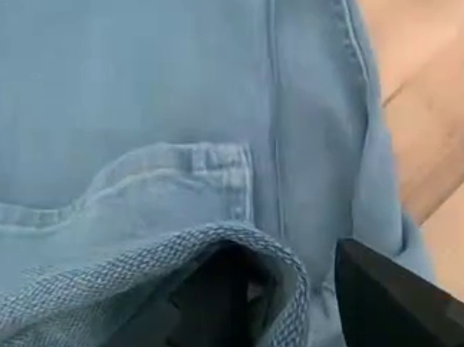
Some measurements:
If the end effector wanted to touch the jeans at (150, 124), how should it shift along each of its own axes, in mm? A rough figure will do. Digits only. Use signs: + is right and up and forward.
[-63, +3, +134]
